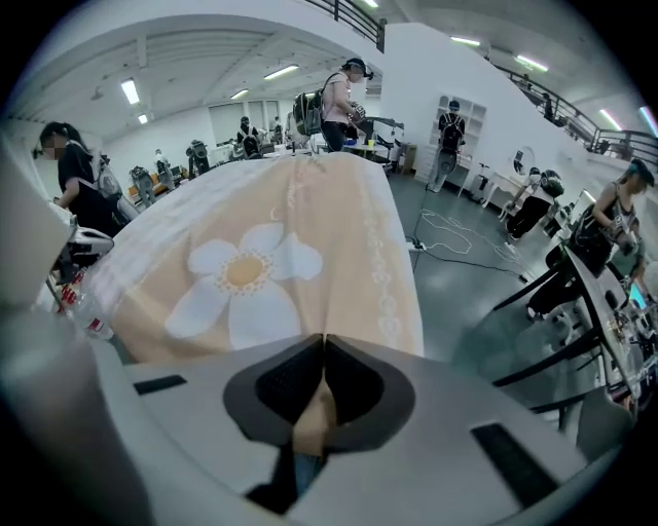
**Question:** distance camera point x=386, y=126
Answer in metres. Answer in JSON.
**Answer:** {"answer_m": 2.052}

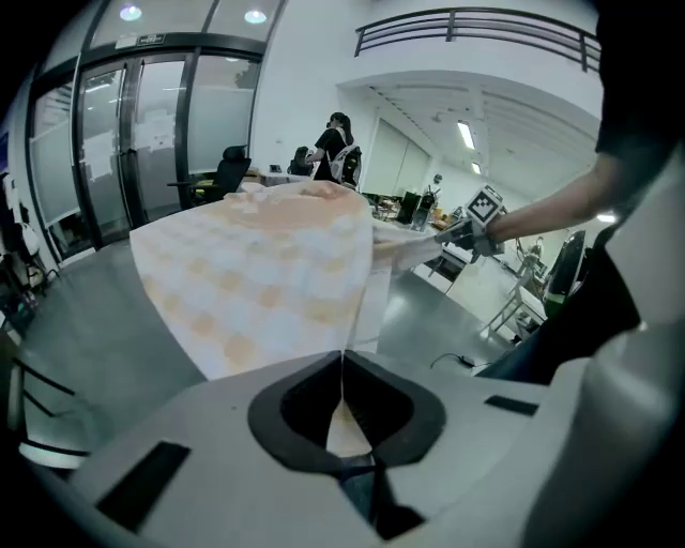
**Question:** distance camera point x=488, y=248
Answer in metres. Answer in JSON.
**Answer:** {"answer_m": 0.311}

